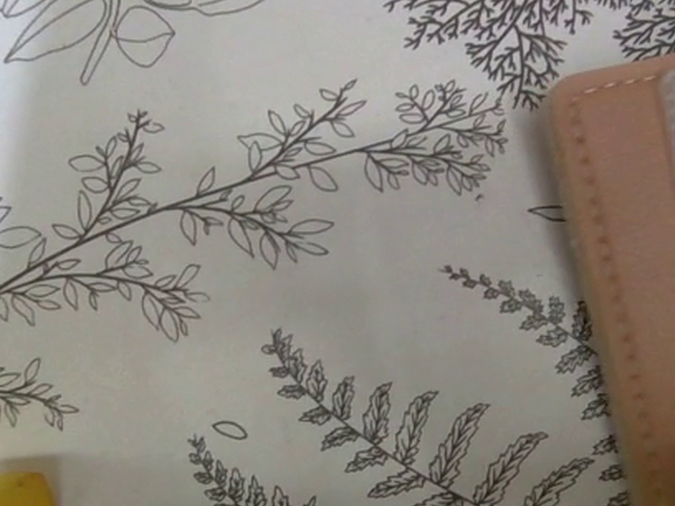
> What distance separates the spot at pixel x=252, y=73 from the camera? Use millimetres.
102 millimetres.
> In the actual world, the spot at pixel x=563, y=121 is how far from the spot at pixel x=637, y=498? Use millimetres.
58 millimetres.
> In three-dimensional space, how far apart are the spot at pixel x=139, y=430 and the spot at pixel x=230, y=81? Use millimetres.
55 millimetres.
> Is the spot at pixel x=563, y=121 nearer than 200 millimetres to the camera or not? True or false?
True.
> Camera distance of the spot at pixel x=139, y=430? Use millimetres.
98 millimetres.
> Estimate how far from the lens the spot at pixel x=235, y=171 is. Use millimetres.
101 millimetres.
> Tell me the distance between the spot at pixel x=235, y=171 and the spot at pixel x=252, y=73. Use millimetres.
16 millimetres.
> From this vantage point, how far off is the spot at pixel x=637, y=498? Use millimetres.
94 millimetres.
